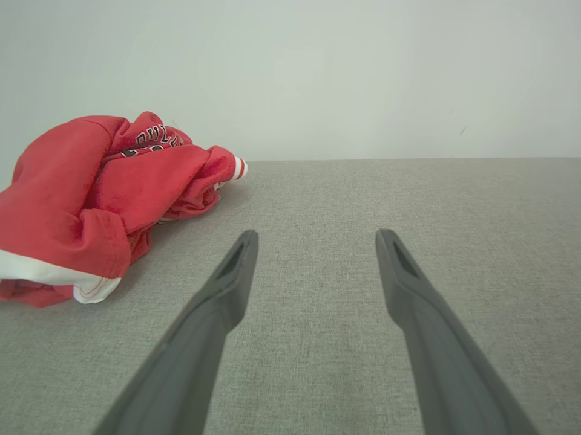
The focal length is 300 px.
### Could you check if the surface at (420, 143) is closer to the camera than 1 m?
yes

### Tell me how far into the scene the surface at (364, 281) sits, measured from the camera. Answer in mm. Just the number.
228

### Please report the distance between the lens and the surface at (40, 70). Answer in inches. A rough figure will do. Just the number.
24

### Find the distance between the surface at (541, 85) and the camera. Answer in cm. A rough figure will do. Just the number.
51

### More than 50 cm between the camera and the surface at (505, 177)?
no

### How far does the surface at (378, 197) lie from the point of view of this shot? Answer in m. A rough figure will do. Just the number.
0.33

